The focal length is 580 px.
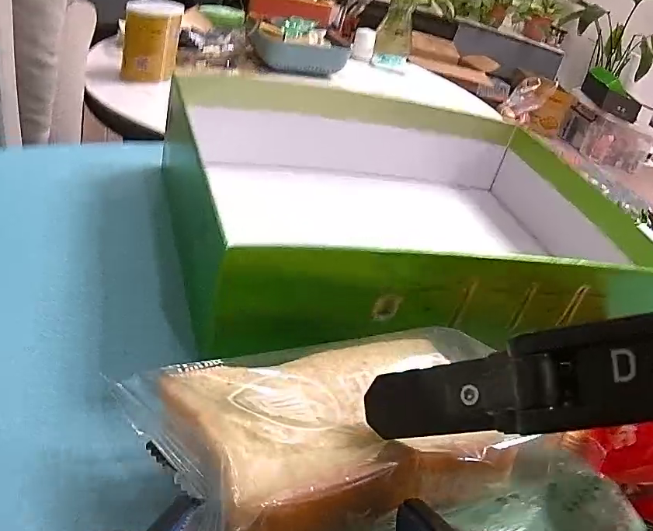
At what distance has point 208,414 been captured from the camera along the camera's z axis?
0.141m

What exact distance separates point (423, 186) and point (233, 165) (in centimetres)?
15.1

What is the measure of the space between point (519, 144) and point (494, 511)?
1.169ft

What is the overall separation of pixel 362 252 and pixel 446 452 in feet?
0.287

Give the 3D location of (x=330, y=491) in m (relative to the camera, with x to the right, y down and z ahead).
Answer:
(0.001, 0.054, 0.132)

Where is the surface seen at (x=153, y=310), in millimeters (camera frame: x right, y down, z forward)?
(-81, 20, 266)

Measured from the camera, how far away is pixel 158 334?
0.831ft

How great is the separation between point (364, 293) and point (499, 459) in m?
0.090

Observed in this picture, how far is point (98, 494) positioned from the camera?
181 millimetres

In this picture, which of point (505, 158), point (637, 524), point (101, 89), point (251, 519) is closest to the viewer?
point (251, 519)

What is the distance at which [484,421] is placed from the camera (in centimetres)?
11.7

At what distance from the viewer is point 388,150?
432 mm

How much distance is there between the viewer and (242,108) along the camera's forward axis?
37.6 centimetres

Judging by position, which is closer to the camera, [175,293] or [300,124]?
[175,293]

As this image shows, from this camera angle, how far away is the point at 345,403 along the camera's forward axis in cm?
15.5

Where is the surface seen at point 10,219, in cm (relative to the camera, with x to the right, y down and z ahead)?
(-17.8, -3.3, 29.8)

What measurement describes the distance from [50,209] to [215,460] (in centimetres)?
24.2

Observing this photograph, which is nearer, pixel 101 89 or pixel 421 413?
pixel 421 413

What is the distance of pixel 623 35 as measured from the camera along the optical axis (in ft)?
9.117

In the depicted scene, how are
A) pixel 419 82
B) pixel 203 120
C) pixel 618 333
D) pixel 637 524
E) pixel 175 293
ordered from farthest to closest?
pixel 419 82 > pixel 203 120 > pixel 175 293 > pixel 637 524 > pixel 618 333

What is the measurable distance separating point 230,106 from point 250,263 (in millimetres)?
204

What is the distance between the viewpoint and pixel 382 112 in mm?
412

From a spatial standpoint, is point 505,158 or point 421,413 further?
point 505,158
